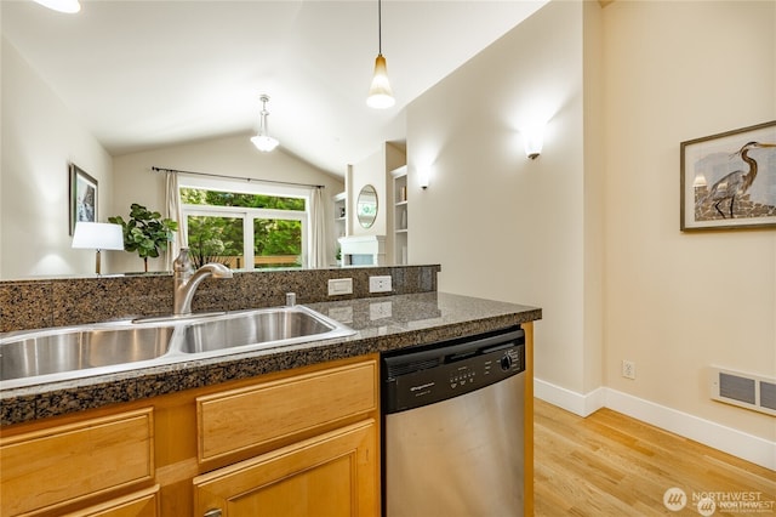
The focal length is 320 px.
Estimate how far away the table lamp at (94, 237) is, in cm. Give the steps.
Endpoints: (72, 235), (123, 238)
Real size ~ 39.0 cm
Apparent size = sqrt((123 - 72)**2 + (238 - 235)**2) = 51 px
Distance = focal length * real size / apparent size = 320 * 39.0 / 51 = 244.7 cm
